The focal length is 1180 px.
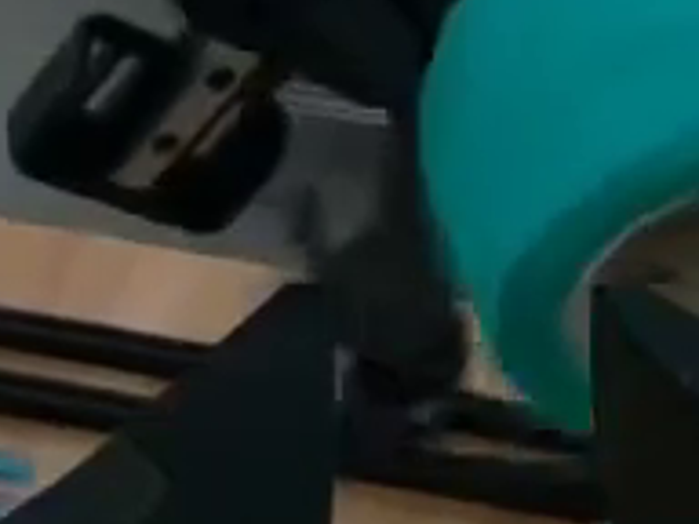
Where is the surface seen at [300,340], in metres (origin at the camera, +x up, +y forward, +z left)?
(-0.006, 0.092, 0.004)

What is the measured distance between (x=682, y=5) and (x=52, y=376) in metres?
0.66

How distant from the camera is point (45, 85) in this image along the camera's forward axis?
25.4 centimetres

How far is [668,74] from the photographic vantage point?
0.14 metres

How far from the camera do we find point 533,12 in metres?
0.15

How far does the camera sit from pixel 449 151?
6.04 inches

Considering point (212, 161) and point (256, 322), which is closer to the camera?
point (256, 322)

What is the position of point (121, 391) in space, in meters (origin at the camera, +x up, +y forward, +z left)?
(-0.079, 0.755, 0.142)

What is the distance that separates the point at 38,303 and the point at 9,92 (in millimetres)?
1675

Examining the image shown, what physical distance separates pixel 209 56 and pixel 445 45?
0.328 feet

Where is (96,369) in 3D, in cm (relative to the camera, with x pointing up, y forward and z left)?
(-6.7, 77.0, 16.2)

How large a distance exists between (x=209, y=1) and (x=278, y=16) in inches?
0.62

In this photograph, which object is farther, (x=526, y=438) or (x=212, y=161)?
(x=526, y=438)

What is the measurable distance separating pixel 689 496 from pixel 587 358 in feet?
0.20

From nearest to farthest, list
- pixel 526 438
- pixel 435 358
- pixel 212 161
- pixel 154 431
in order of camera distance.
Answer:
pixel 154 431 < pixel 212 161 < pixel 435 358 < pixel 526 438

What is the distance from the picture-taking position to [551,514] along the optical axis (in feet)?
2.42

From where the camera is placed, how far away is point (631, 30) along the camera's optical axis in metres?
0.14

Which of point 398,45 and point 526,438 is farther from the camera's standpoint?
point 526,438

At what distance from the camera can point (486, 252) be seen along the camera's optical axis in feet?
0.47

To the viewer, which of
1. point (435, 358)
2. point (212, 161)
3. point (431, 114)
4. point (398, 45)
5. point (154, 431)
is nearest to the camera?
point (154, 431)

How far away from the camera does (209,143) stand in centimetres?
26.4

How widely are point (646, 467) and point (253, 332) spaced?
0.107ft

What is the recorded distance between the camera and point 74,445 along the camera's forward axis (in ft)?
2.39
